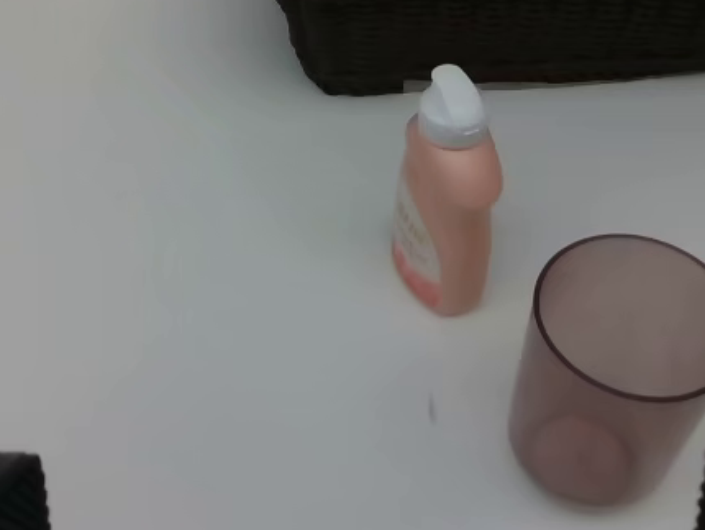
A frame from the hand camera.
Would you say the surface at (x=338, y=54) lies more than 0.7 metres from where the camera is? No
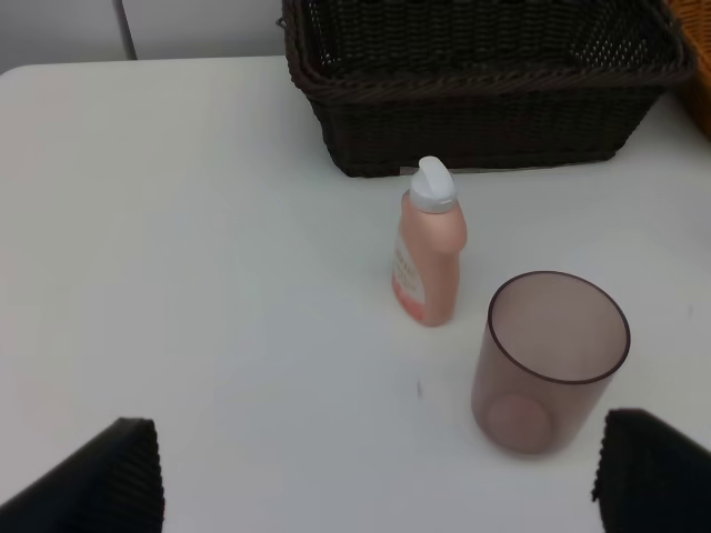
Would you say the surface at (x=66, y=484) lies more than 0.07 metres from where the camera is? Yes
